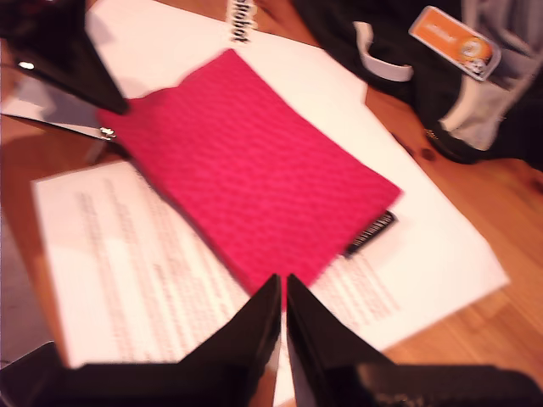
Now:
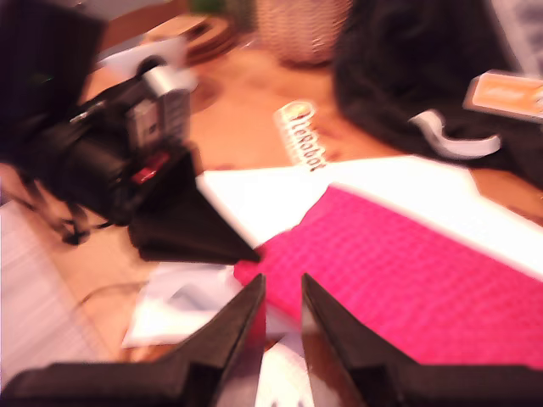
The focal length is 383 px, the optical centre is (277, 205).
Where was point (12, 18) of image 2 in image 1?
out of view
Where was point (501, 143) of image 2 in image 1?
[411, 76]
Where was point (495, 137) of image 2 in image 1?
[407, 68]
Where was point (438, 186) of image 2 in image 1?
[342, 96]
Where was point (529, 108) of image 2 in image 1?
[454, 54]
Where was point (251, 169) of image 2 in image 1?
[176, 17]
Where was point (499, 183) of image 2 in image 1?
[393, 112]
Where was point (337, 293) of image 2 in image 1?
[197, 148]
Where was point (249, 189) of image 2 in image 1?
[165, 36]
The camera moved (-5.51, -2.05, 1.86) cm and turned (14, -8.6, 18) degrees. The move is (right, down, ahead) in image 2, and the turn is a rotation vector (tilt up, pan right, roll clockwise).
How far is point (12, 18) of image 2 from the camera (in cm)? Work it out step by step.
Same point in image 1: out of view, so can't triangulate
Depth ~ 20.4 cm
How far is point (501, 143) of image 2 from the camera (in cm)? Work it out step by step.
Same point in image 1: (411, 76)
Lens distortion: small
Corrected for the turn = (411, 76) rotated by (-14, 8.6, -18) degrees = (435, 125)
Disparity in x = 435 - 501 = -66 px
Pixels from centre = 435 - 277 = 158 px
Depth = (focal length * move right - pixels from centre * move ahead) / disparity = (383 * (-5.51) - 158 * 1.86) / (-66) = (-2110.33 - 293.88) / (-66) = -2404.21 / (-66) = 36.4 cm
